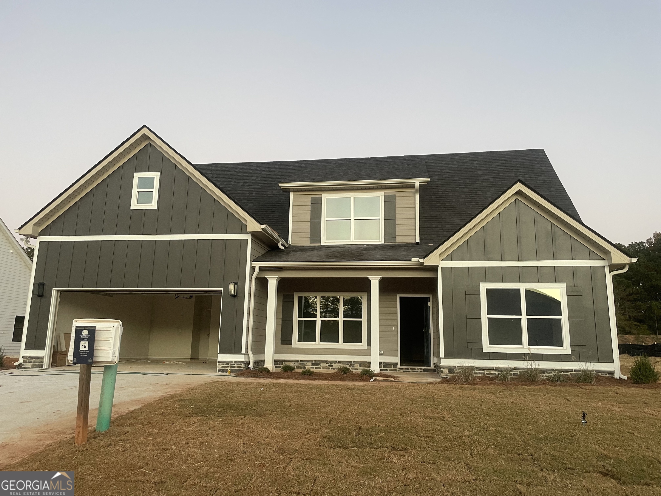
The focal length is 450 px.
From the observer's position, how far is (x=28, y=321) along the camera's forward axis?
475 inches

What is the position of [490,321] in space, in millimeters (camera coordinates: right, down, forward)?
(3779, 1735, 10695)

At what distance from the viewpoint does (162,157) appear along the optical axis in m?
12.7

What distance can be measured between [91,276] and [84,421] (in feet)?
28.1

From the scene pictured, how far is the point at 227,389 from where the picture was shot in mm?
8227

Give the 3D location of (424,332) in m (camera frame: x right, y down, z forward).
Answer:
(2.80, 2.53, 13.45)

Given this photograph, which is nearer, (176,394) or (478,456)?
(478,456)

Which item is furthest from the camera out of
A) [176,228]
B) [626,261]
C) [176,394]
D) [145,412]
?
[176,228]

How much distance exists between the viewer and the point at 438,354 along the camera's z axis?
1177cm

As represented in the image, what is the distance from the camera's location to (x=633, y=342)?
2667cm

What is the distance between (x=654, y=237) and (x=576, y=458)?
61186 millimetres

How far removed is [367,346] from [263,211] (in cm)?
566

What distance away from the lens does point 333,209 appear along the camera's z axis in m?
13.8

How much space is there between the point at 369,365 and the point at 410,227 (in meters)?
4.14

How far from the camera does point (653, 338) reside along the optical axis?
95.9ft

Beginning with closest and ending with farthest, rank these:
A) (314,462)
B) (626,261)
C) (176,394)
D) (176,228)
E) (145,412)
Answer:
(314,462)
(145,412)
(176,394)
(626,261)
(176,228)

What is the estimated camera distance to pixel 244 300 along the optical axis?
37.7ft

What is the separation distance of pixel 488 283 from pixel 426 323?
117 inches

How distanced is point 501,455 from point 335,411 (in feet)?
8.21

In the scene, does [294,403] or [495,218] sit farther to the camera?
[495,218]

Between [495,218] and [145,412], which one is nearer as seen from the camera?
[145,412]

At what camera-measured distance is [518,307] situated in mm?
10672

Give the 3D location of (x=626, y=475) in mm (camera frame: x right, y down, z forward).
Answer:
(2668, 2045, 4070)
